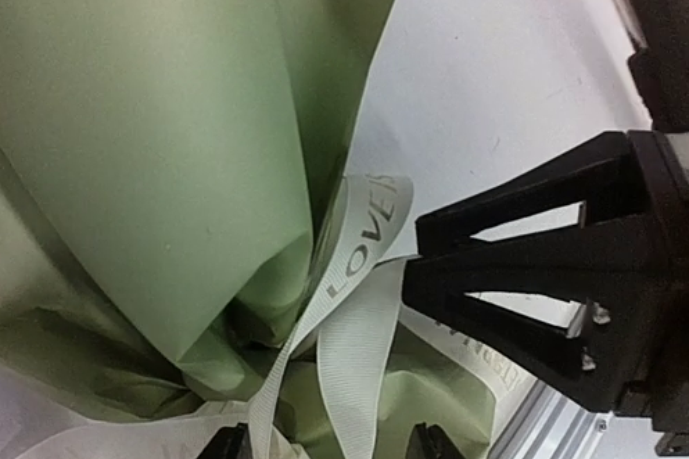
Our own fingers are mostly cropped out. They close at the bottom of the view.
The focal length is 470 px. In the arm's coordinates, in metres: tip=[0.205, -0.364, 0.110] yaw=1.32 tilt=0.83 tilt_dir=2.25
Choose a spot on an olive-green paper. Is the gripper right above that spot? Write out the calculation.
Olive-green paper: pixel (81, 94)
Going straight down, the gripper lands at: (279, 415)
Gap right in the picture ≈ -0.056 m
Gap up in the picture ≈ 0.061 m
Picture right, in the arm's axes = (cos(yaw), sin(yaw)) = (cos(1.32), sin(1.32)) = (0.248, 0.969)
Picture up, in the arm's axes = (-sin(yaw), cos(yaw)) = (-0.969, 0.248)
Move = gap right × picture right + gap up × picture up = -0.056 × (0.248, 0.969) + 0.061 × (-0.969, 0.248) = (-0.073, -0.039) m
Goal = tip + move = (0.205, -0.364) + (-0.073, -0.039) = (0.132, -0.403) m
Length of the move = √((-0.073)² + (-0.039)²) = 0.083 m
Lined up (within 0.02 m)? 0.083 ≥ 0.02, so no
